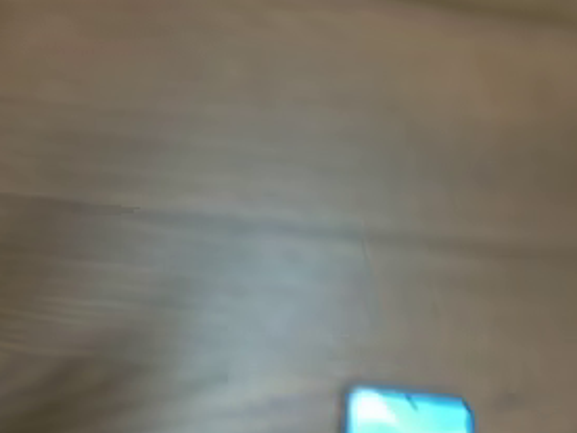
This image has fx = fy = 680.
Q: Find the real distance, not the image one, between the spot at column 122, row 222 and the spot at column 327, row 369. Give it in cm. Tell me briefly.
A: They're about 14.7 centimeters apart.
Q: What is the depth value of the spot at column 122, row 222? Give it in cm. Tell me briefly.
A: Around 39.1 centimeters.
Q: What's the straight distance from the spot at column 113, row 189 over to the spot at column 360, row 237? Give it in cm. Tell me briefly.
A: Close to 15.2 centimeters.
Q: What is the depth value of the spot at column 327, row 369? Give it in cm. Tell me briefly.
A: Close to 40.7 centimeters.
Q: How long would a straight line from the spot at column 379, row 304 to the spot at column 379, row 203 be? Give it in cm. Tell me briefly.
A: approx 6.2 centimeters
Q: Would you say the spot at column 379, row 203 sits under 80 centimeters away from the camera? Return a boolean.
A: True
